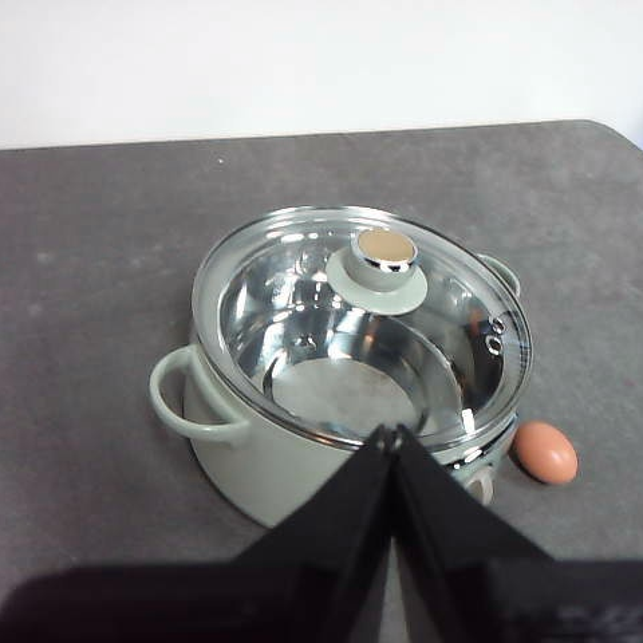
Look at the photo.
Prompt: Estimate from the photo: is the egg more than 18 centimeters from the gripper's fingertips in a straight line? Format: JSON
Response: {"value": true}

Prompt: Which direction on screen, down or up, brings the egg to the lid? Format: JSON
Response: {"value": "up"}

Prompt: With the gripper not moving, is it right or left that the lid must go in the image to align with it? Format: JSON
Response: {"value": "right"}

